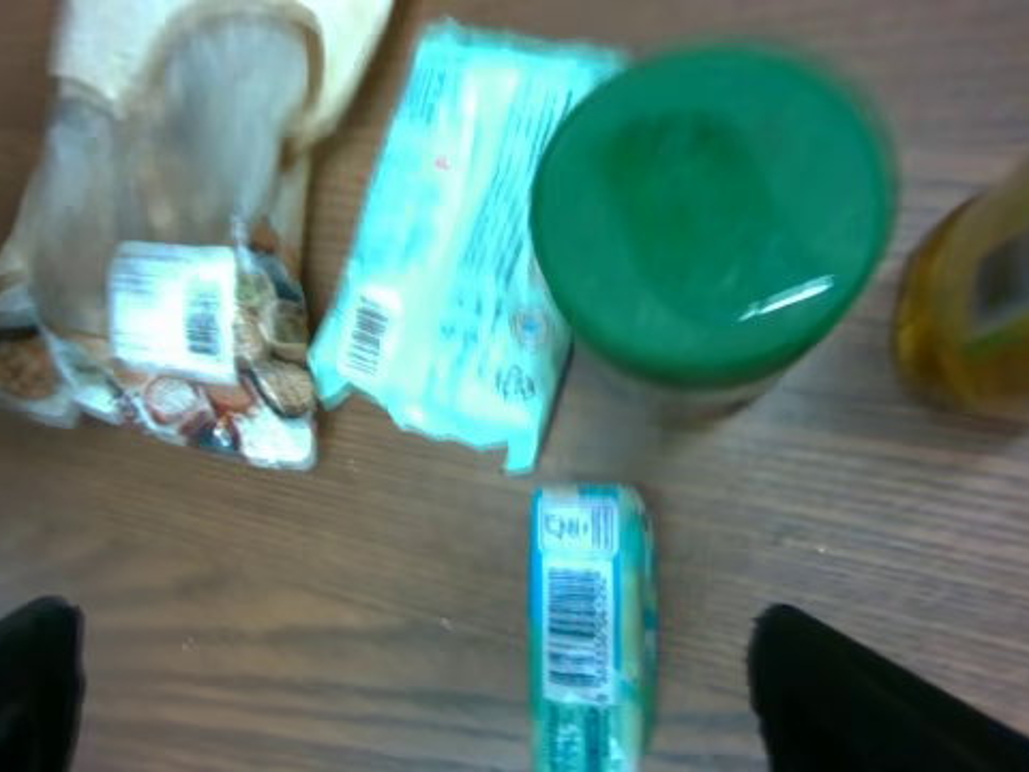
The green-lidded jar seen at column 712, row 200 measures 6.3 centimetres across.
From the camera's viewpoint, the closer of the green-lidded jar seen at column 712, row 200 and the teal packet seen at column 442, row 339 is the green-lidded jar.
